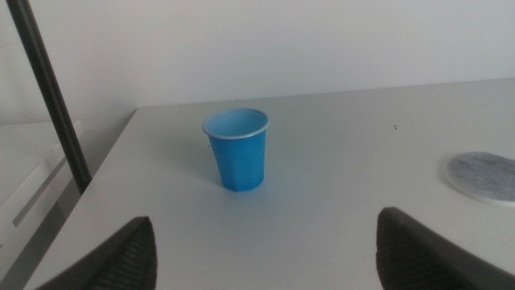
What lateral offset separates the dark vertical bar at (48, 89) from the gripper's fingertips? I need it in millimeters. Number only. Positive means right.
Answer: -238
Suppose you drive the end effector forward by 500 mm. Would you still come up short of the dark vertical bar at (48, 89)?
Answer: no
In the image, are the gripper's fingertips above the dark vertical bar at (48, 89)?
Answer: no
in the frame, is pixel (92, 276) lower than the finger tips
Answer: yes
